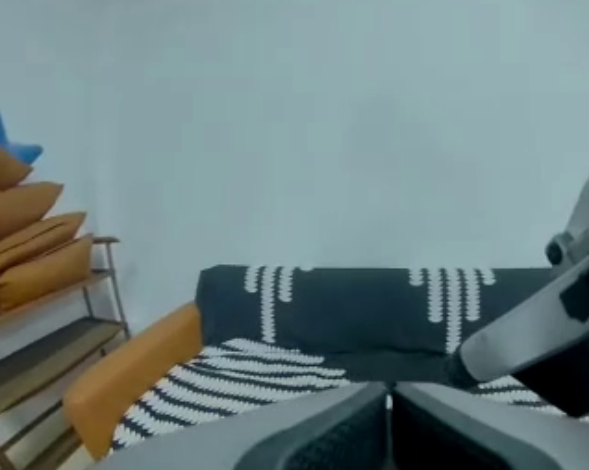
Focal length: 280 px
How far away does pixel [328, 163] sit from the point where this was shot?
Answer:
It's about 97.6 cm away.
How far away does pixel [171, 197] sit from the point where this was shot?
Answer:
It's about 118.7 cm away.
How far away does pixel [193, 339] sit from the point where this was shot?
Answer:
It's about 99.6 cm away.
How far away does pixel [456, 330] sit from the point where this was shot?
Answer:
It's about 82.0 cm away.
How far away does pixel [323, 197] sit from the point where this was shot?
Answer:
It's about 99.9 cm away.
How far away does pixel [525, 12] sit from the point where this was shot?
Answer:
It's about 65.3 cm away.
